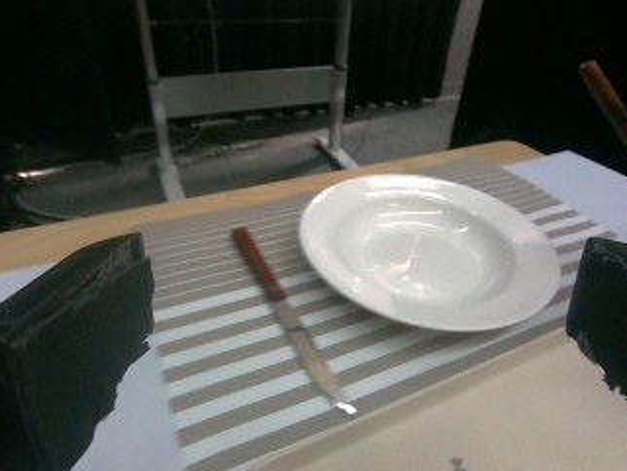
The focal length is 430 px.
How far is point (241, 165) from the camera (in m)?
1.890
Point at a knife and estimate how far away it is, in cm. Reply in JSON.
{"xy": [285, 316], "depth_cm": 31.4}
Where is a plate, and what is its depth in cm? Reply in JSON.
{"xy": [428, 248], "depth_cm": 38.9}
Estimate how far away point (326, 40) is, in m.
1.951
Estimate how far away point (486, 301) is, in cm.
31.5
